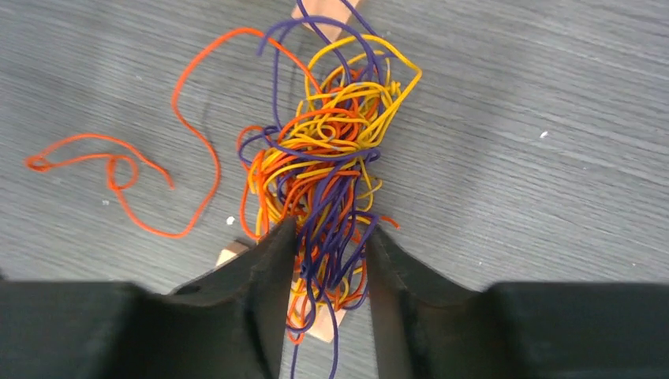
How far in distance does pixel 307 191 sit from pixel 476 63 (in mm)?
107

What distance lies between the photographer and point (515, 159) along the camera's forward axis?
0.174 metres

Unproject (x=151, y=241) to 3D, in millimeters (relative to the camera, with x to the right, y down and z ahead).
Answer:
(-113, 31, 207)

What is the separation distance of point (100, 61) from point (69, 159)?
0.205 feet

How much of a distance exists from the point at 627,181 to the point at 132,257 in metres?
0.279

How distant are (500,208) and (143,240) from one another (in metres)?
0.207

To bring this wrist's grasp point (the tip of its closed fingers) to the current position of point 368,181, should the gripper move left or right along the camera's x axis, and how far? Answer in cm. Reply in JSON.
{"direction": "right", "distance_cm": 1.9}

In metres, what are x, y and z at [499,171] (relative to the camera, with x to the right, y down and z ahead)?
(0.084, -0.010, 0.176)

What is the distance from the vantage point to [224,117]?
0.190m

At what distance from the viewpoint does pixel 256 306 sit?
0.250 feet

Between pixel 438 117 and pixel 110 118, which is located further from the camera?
pixel 110 118

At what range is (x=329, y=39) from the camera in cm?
16.5

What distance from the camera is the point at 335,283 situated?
156 mm

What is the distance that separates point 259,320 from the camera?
0.258 feet

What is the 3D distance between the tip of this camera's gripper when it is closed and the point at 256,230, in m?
0.058

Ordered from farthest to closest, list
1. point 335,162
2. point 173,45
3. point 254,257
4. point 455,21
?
point 173,45
point 455,21
point 335,162
point 254,257

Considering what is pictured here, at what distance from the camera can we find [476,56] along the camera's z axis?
169 millimetres

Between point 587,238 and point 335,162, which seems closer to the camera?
point 335,162

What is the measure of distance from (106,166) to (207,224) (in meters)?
0.072

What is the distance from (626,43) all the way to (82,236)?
318mm

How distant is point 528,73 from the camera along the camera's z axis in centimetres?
16.7

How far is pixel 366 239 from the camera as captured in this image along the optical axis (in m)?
0.143

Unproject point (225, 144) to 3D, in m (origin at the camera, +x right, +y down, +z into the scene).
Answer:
(-0.063, -0.026, 0.192)

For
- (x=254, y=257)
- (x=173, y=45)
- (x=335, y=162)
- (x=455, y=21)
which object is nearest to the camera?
(x=254, y=257)

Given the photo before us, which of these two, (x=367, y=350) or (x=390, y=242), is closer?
(x=390, y=242)

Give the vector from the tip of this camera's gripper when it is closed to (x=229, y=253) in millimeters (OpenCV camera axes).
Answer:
(-55, 17, 36)

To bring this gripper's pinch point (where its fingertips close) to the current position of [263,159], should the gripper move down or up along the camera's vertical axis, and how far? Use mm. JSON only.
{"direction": "up", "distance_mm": 31}
